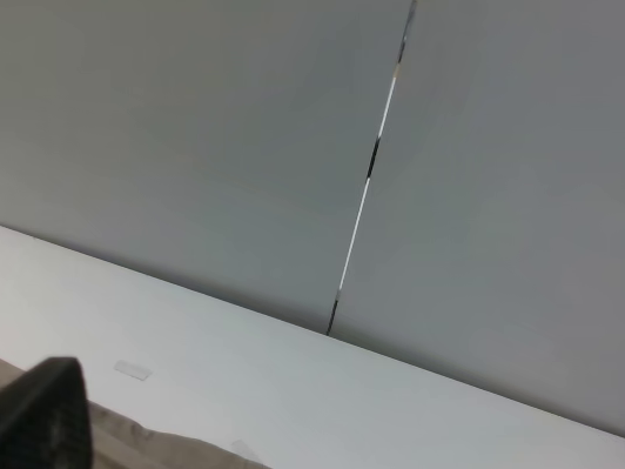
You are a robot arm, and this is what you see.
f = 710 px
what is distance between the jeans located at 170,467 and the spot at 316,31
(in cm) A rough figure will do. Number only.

34

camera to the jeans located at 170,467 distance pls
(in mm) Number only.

540

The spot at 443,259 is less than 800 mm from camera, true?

yes

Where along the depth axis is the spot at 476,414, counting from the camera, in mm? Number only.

662

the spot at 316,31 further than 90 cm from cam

no

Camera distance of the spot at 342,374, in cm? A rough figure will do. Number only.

67

